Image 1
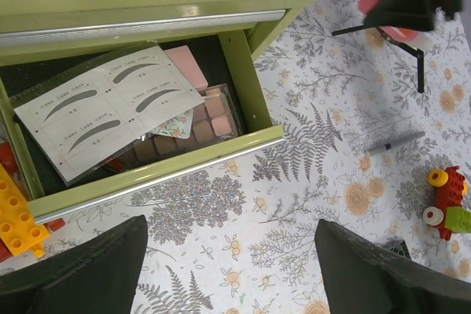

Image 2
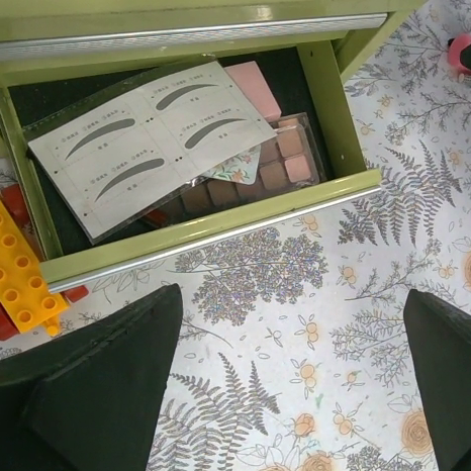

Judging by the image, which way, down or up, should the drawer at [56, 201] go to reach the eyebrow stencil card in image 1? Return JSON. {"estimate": "up"}
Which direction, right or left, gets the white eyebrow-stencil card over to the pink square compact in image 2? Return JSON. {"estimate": "right"}
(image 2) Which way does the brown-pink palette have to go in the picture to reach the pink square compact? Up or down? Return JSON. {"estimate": "up"}
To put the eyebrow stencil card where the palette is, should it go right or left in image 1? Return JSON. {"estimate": "right"}
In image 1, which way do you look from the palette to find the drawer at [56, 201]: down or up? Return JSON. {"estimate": "down"}
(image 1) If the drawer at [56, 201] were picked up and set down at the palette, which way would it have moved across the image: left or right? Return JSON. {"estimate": "right"}
